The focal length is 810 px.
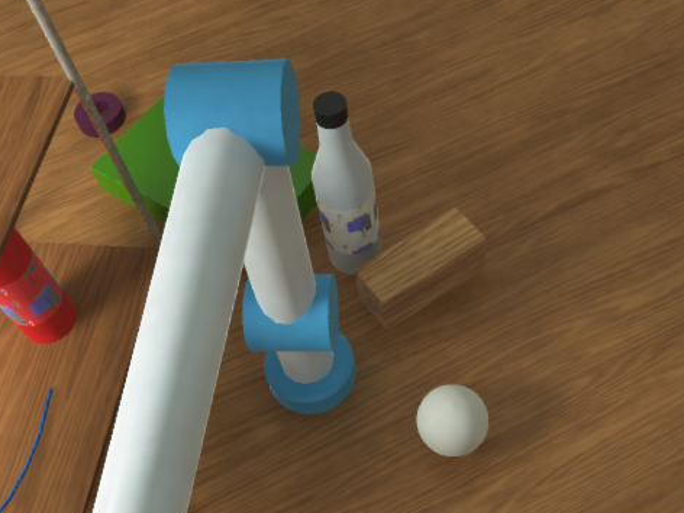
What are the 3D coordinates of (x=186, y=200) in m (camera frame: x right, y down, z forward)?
(-0.096, -0.034, 0.502)

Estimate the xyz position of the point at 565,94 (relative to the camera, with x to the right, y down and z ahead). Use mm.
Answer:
(278, -200, 1009)

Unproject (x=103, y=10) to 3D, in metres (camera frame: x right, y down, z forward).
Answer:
(-0.351, -0.361, 1.210)

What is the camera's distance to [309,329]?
0.691 m

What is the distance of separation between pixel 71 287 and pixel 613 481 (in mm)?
612

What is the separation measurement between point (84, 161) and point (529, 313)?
1.934 feet

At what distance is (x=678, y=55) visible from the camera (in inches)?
40.36

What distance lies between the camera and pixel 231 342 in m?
0.862

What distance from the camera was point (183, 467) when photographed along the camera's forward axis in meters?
0.465

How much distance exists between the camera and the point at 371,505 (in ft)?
2.441

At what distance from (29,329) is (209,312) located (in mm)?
448

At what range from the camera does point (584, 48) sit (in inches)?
41.40

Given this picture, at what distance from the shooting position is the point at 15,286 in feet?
2.600

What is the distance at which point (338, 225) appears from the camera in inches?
32.31

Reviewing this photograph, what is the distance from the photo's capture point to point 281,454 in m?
0.783
